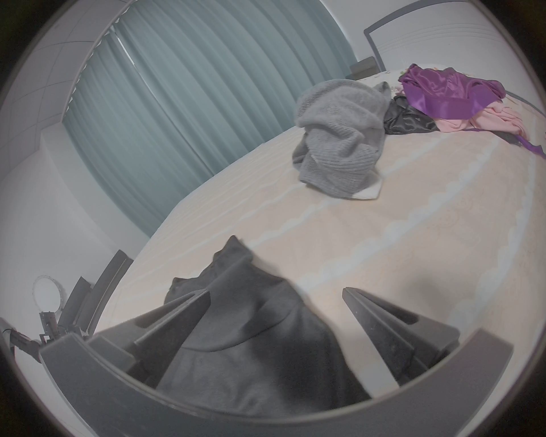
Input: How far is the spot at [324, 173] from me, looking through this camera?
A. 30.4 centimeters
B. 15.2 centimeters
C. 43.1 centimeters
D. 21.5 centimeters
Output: B. 15.2 centimeters
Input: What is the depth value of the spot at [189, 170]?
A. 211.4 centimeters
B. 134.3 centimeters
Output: B. 134.3 centimeters
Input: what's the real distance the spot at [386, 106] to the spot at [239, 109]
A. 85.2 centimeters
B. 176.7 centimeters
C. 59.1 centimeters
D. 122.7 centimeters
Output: D. 122.7 centimeters
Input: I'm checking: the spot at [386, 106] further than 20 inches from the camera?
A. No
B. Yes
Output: A. No
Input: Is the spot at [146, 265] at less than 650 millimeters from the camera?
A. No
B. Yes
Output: B. Yes
